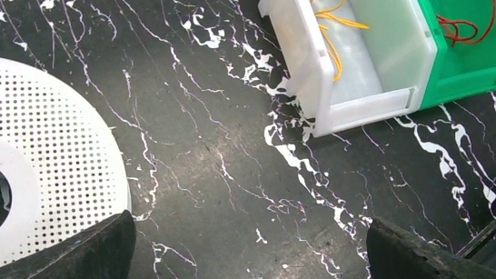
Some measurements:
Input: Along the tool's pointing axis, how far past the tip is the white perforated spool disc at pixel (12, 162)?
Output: 8.8 cm
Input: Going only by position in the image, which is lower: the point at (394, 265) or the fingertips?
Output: the point at (394, 265)
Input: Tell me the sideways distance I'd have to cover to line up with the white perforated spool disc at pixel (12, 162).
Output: 15.6 cm to the left
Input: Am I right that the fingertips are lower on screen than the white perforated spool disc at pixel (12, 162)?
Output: yes
